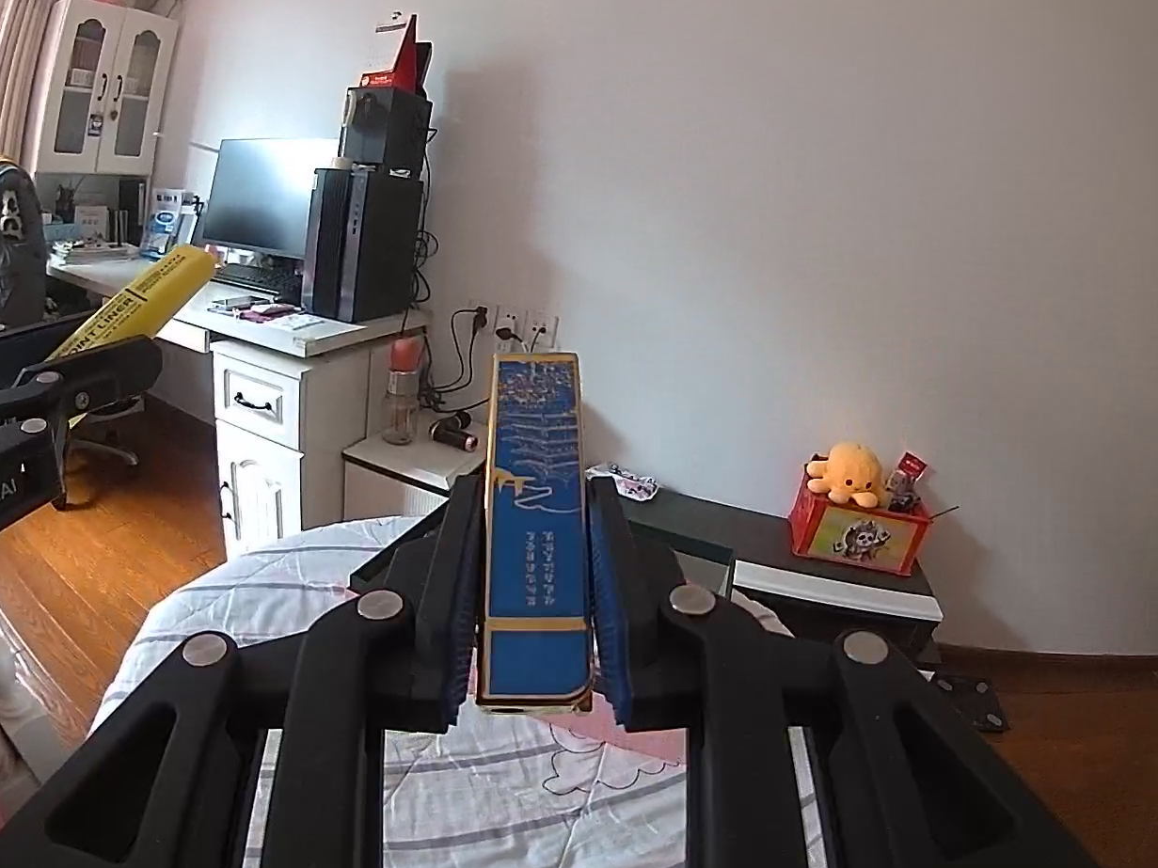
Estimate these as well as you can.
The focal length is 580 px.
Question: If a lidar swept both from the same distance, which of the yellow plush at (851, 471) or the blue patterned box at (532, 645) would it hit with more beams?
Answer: The yellow plush

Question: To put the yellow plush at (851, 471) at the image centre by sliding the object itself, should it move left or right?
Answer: Left

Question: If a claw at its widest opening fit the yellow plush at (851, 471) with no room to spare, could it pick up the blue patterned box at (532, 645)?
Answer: Yes

